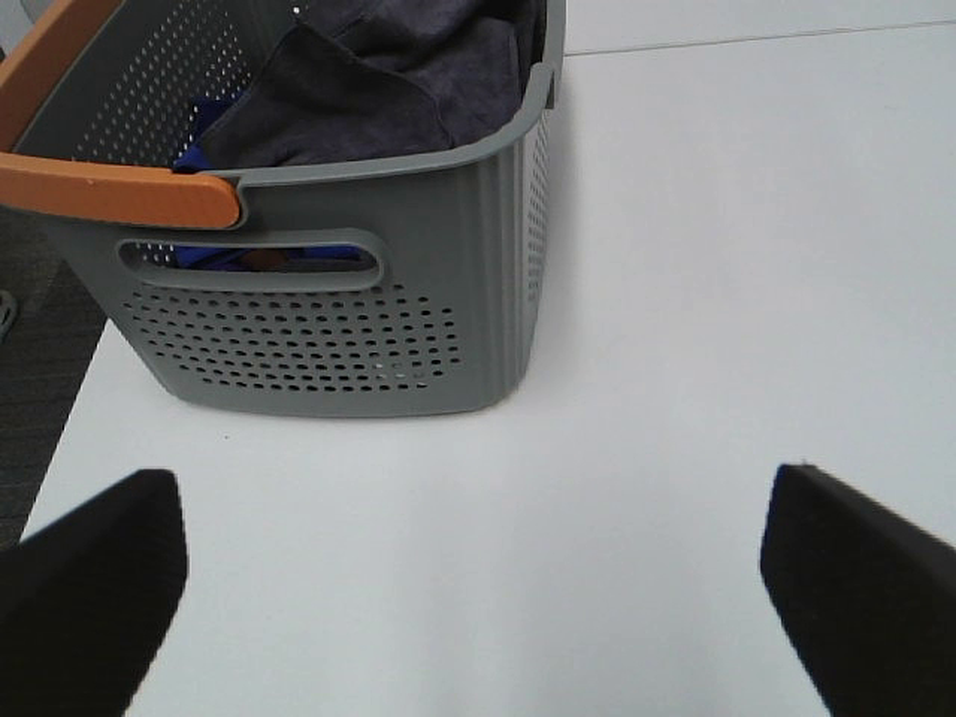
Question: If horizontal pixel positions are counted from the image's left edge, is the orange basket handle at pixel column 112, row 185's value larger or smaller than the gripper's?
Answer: Smaller.

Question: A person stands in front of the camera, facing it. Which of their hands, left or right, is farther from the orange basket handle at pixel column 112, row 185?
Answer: Left.

